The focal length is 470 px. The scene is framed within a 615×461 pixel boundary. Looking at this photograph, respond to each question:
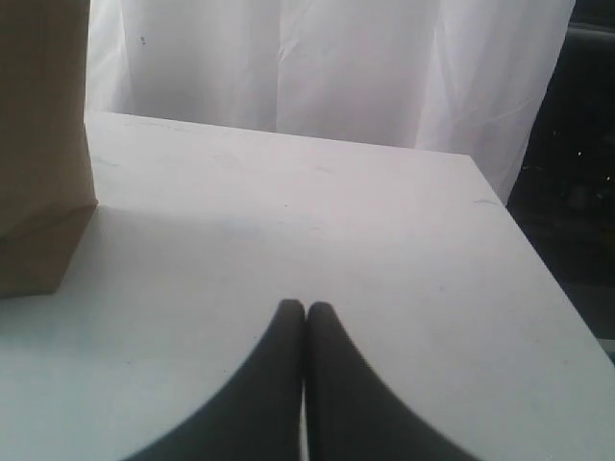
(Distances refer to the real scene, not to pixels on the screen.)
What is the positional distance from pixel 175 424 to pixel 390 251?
269 millimetres

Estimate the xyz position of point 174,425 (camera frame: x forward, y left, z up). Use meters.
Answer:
(0.291, 0.080, -0.131)

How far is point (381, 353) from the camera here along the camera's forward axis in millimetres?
359

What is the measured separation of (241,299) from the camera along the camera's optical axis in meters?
0.397

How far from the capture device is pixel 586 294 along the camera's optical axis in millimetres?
1701

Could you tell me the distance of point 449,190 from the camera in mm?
624

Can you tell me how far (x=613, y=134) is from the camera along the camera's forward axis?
177.9 centimetres

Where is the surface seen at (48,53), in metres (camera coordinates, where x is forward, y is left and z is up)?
(0.300, 0.162, 0.099)

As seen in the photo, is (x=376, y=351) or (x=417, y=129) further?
(x=417, y=129)

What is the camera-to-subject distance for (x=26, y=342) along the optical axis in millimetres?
335

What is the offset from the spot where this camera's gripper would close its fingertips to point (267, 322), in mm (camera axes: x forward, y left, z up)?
(256, 30, -56)

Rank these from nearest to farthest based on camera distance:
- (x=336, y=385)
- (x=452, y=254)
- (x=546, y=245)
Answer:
(x=336, y=385)
(x=452, y=254)
(x=546, y=245)

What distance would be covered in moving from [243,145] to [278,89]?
14.3 cm

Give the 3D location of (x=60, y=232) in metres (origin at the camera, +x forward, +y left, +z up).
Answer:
(0.409, 0.211, -0.018)

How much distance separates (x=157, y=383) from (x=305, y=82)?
22.25 inches

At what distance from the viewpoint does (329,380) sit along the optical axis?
0.264 ft

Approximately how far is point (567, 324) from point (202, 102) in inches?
24.21

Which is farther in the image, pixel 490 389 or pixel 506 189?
pixel 506 189

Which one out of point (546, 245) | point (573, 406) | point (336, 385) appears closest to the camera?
point (336, 385)

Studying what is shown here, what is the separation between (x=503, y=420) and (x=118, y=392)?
0.253 m

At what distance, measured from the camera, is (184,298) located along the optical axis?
0.391 m

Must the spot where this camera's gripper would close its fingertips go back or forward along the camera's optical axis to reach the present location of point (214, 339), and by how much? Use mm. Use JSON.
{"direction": "forward", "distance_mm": 235}

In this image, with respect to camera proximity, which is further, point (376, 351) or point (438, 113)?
point (438, 113)

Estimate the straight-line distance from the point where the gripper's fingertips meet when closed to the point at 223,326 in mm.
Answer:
263

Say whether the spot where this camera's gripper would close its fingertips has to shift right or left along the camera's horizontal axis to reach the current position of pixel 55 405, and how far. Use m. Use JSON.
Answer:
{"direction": "left", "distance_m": 0.154}

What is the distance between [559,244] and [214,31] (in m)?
1.770

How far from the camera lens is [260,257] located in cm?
45.1
